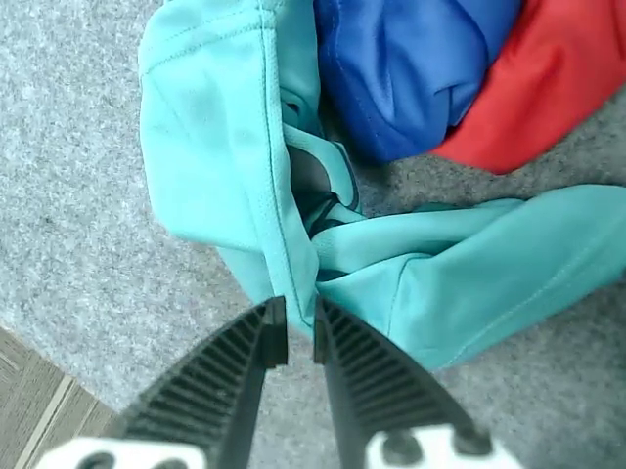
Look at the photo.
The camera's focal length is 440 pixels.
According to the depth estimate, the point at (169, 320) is 10 inches from the camera.
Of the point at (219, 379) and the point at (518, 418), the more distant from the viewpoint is the point at (518, 418).
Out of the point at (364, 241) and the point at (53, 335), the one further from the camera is the point at (53, 335).
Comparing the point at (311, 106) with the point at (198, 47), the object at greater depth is the point at (311, 106).
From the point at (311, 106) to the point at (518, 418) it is 7 inches.
